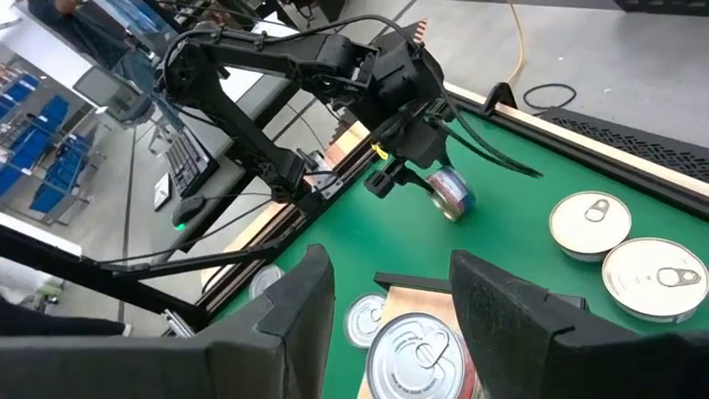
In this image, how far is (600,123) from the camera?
0.847m

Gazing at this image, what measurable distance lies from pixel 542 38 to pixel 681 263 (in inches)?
79.24

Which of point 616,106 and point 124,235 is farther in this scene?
point 124,235

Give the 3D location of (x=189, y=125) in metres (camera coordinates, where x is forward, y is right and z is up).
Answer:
(1.363, -0.646, 0.288)

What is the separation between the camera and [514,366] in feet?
0.230

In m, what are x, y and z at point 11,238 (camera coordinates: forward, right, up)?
(0.547, -0.536, -0.058)

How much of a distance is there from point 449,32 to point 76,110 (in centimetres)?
537.4

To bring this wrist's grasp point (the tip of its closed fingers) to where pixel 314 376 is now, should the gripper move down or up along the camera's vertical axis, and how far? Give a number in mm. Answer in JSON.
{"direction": "down", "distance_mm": 22}

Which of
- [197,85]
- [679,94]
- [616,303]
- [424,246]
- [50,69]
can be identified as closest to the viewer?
[616,303]

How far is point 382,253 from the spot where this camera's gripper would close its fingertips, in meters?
0.544

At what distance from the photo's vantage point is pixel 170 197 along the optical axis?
3.744 ft

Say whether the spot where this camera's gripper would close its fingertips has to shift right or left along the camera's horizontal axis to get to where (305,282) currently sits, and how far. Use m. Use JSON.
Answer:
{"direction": "left", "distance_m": 0.023}

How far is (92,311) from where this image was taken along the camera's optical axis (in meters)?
3.112

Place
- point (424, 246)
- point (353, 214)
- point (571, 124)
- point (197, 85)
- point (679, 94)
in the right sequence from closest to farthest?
point (197, 85) → point (424, 246) → point (353, 214) → point (571, 124) → point (679, 94)

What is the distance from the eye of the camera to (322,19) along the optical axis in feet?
12.071

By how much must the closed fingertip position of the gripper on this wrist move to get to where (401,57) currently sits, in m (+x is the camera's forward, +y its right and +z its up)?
(0.325, 0.041, 0.193)

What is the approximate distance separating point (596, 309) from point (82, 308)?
13.418 ft

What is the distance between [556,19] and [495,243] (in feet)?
6.702

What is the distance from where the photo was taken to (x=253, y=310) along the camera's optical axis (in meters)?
0.067

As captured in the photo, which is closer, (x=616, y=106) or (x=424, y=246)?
(x=424, y=246)

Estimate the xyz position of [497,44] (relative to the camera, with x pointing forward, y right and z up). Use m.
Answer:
(2.146, 0.836, 0.942)

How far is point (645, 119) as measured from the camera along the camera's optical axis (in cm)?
140.3

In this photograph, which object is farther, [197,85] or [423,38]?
[423,38]

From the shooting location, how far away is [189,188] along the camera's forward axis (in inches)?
41.63

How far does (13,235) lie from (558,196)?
32.78 inches

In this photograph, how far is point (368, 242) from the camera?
0.681 metres

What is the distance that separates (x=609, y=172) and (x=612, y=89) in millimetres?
1384
